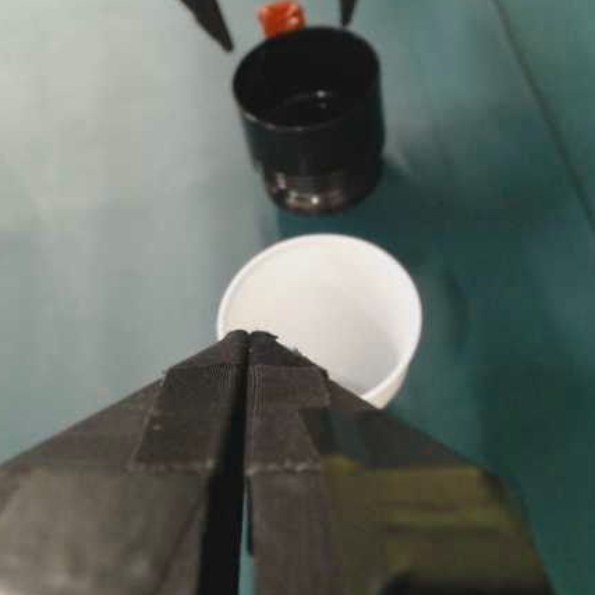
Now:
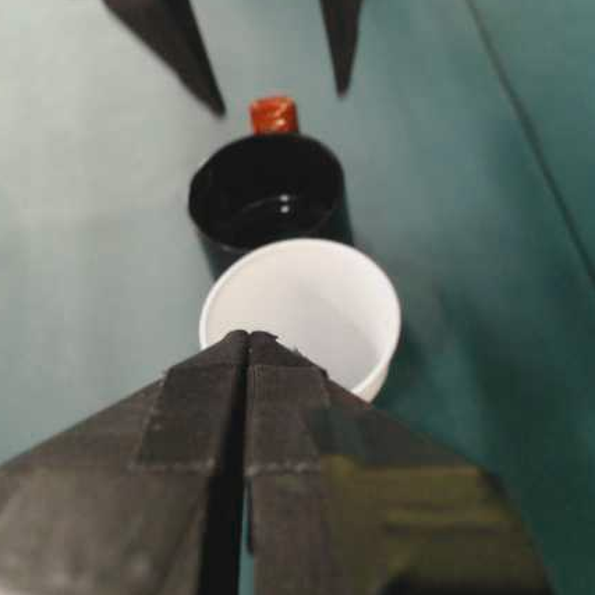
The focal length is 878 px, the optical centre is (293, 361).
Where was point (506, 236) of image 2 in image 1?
[528, 234]
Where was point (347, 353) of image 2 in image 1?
[368, 354]
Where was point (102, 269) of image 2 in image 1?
[117, 261]
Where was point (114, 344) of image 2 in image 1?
[129, 338]
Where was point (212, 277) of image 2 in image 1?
[233, 268]
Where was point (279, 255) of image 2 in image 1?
[301, 250]
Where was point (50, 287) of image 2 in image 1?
[64, 278]
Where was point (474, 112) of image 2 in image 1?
[497, 106]
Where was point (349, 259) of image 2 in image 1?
[370, 257]
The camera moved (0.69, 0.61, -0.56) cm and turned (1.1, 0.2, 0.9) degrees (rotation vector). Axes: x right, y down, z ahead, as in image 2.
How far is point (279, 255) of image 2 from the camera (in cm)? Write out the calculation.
Match in image 1: (301, 250)
Lens distortion: small
Corrected for the turn = (301, 250) rotated by (-1.1, -0.2, -0.9) degrees = (296, 267)
Shift in x = 296 - 279 = 17 px
Pixels from centre = 296 - 293 = 3 px
Depth = (focal length × move right - pixels from centre × move ahead) / shift = (878 × 0.69 - 3 × (-0.56)) / 17 = (605.82 - (-1.68)) / 17 = 607.5 / 17 = 35.7 cm
